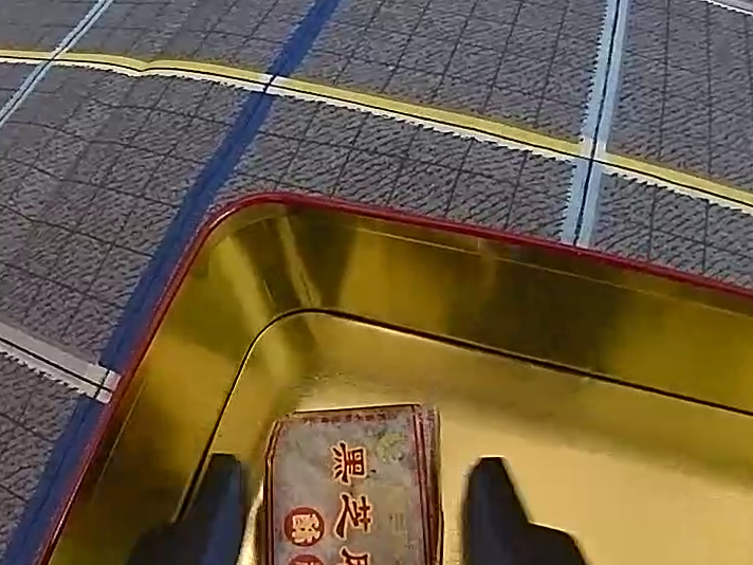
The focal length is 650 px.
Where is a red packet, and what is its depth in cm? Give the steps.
Location: (350, 517)
Edge pixels: (264, 537), (439, 541)
Size in the image = sqrt((439 - 264)^2 + (541 - 537)^2) = 175 px
Real size ≈ 3.2 cm
Distance from the camera = focal length * real size / size in the image = 650 * 3.2 / 175 = 11.9 cm
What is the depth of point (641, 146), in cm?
17.9
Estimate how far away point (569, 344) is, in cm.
13.2
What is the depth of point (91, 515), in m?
0.099
